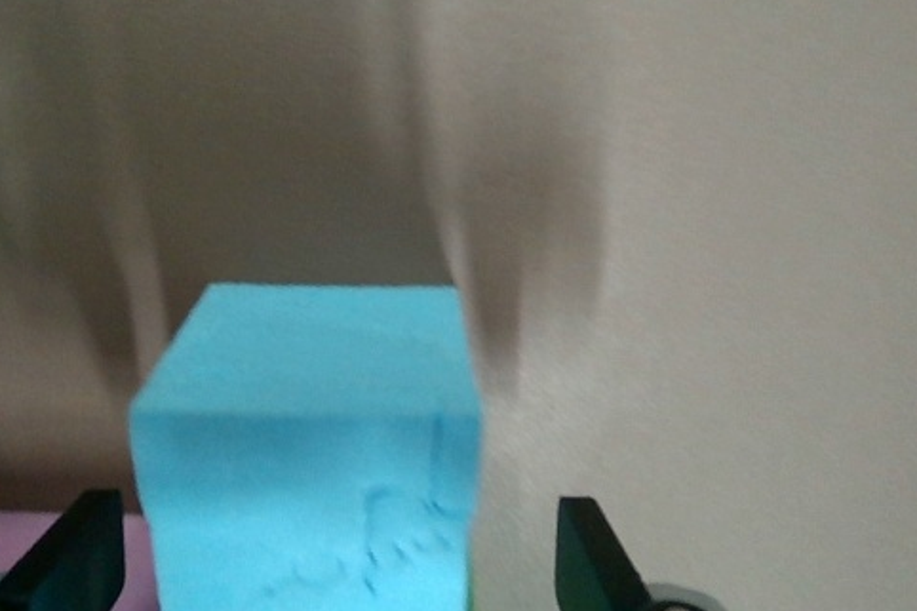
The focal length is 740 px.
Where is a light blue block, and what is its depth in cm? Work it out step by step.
Pixel: (303, 423)
Opposite edges: (140, 490), (475, 494)
Size in the image = √((475 - 140)² + (494 - 490)²) = 335 px
Physical size ≈ 5.4 cm
Depth = focal length × physical size / size in the image = 740 × 5.4 / 335 = 11.9 cm
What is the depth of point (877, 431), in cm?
18.6
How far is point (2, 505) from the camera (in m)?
0.20
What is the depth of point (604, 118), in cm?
16.2
